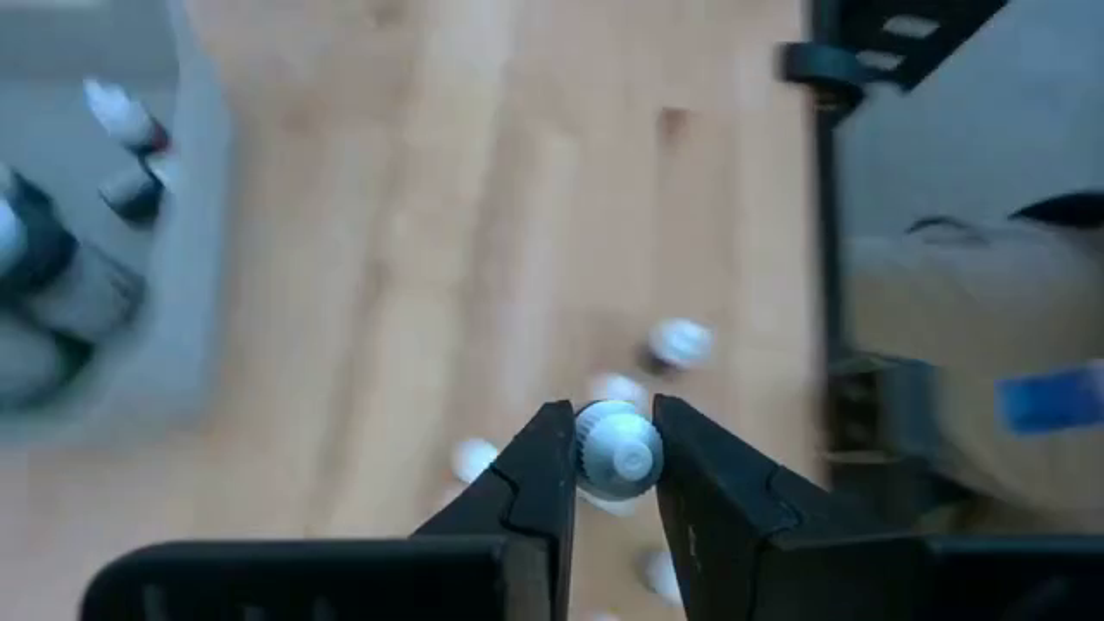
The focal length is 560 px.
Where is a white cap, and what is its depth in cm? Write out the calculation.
Location: (680, 338)
Edge pixels: (680, 319), (680, 366)
Span in the image = 366 − 319 = 47 px
Actual span ≈ 2.1 cm
Distance = focal length × actual span / span in the image = 560 × 2.1 / 47 = 25.0 cm
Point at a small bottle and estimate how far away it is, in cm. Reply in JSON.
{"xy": [135, 130], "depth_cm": 24.7}
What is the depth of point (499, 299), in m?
0.281
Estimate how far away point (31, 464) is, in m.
0.232
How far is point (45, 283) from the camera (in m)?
0.191
